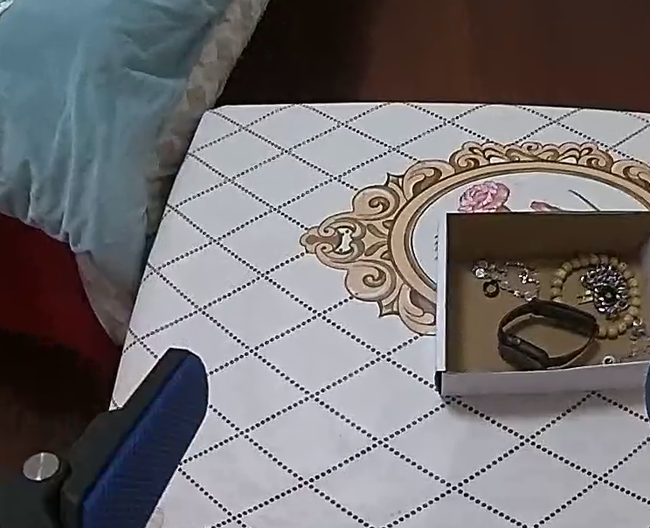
The point at (x=615, y=462) closer than 100 mm to the lens? (yes/no) no
Find the depth of the point at (x=177, y=324). Tell me briefly. 462 mm from the camera.
Kindly provide the distance between the point at (x=61, y=431) and the point at (x=383, y=139). Tell me briefly. 812 mm
Please report the distance between the lens and the point at (x=3, y=392). Tell me briefly. The camera is 953 mm from the point at (x=3, y=392).
The point at (x=454, y=3) is how far from the camera? Tell me briefly. The point at (x=454, y=3) sits about 1287 mm away.
